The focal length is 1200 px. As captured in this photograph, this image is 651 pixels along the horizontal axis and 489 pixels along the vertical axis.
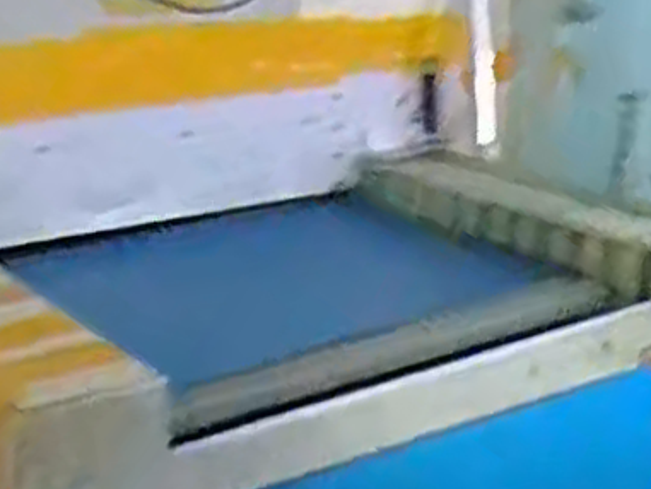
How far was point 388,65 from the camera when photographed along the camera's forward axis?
183.1cm

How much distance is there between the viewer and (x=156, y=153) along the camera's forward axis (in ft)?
5.495

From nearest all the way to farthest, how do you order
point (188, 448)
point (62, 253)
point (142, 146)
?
point (188, 448)
point (62, 253)
point (142, 146)

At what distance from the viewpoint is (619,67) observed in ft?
7.318

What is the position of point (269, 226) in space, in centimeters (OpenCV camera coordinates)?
(-8.0, -2.6, 169.9)

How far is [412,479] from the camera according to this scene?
3.818ft

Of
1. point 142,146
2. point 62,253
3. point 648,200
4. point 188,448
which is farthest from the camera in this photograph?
point 648,200

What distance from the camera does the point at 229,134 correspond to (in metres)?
1.719

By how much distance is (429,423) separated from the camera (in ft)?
3.884

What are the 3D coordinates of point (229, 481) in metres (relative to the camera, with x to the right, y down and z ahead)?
(-0.085, 0.209, 1.082)

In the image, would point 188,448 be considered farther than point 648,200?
No

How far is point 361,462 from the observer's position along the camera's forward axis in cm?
114.6

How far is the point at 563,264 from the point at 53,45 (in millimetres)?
712

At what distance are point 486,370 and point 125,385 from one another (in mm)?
409

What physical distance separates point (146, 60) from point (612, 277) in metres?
0.689

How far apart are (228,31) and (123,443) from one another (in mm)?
826

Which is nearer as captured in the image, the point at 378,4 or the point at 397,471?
the point at 397,471

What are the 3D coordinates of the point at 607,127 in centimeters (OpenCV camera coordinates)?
(53.9, -22.3, 227.5)

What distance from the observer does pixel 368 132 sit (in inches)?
71.44

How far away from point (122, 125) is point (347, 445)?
0.684 m

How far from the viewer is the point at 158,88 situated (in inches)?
65.23

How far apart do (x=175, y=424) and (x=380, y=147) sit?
856 millimetres
